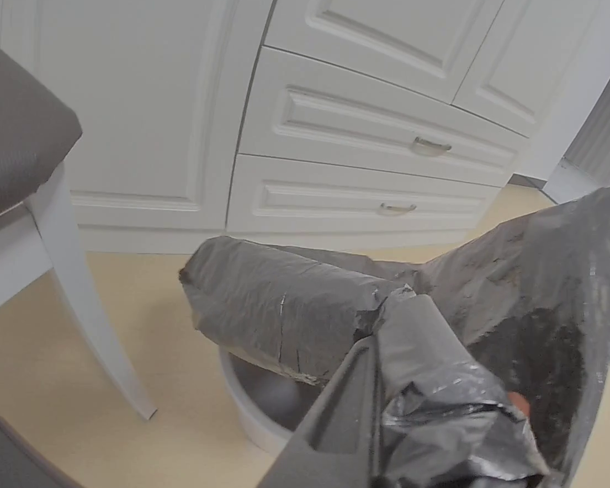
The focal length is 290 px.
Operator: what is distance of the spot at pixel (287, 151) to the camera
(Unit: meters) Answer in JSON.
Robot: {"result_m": 0.499}
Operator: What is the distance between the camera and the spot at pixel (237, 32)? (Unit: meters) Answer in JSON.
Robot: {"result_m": 0.336}
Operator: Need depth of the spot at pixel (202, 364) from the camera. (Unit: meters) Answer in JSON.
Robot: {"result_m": 0.484}
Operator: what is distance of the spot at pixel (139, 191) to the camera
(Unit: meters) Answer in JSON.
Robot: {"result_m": 0.489}
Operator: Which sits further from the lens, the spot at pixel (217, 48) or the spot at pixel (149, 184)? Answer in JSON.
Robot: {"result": "spot at pixel (149, 184)"}
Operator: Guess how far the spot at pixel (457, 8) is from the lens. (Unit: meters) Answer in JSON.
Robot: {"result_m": 0.341}
